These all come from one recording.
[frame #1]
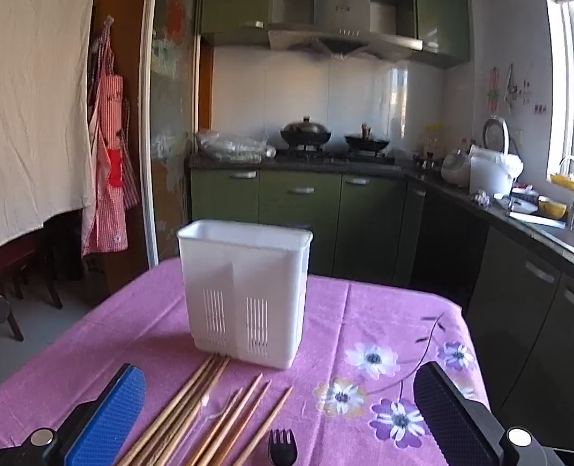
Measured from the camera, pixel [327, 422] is 29 cm away.
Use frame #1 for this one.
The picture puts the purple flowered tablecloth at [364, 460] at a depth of 25 cm.
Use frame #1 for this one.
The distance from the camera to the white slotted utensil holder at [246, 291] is 34 cm.
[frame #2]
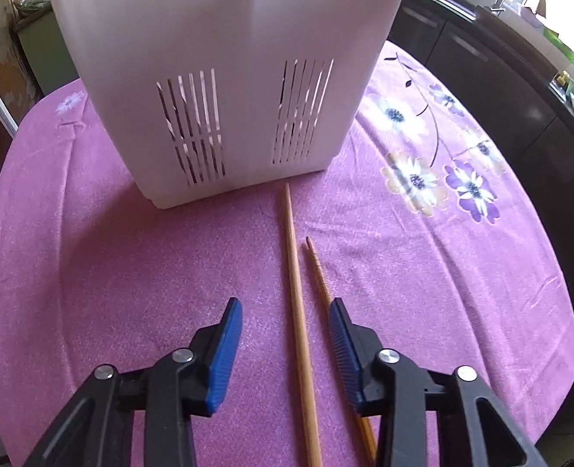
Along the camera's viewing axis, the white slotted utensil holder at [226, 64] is 9 cm out.
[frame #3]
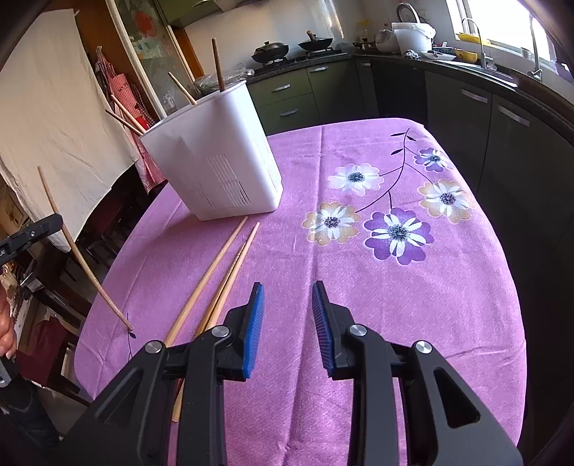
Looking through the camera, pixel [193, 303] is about 22 cm away.
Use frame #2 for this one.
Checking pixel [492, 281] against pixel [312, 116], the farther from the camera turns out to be pixel [492, 281].
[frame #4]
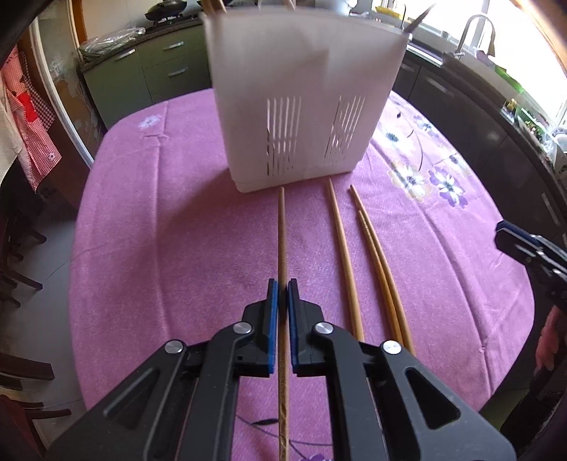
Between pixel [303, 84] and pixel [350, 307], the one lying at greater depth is pixel [350, 307].
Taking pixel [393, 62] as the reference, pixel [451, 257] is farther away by 7 cm.
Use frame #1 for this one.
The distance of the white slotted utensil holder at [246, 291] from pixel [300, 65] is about 220 cm.
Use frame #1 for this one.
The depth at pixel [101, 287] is 194 cm.
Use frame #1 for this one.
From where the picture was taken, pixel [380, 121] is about 226 cm away.
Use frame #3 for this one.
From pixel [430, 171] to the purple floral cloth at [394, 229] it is 12 cm.
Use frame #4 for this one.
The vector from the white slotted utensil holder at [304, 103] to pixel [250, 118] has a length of 4 cm.
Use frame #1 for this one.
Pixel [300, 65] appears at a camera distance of 214 cm.
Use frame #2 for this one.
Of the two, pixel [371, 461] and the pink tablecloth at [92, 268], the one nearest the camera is pixel [371, 461].
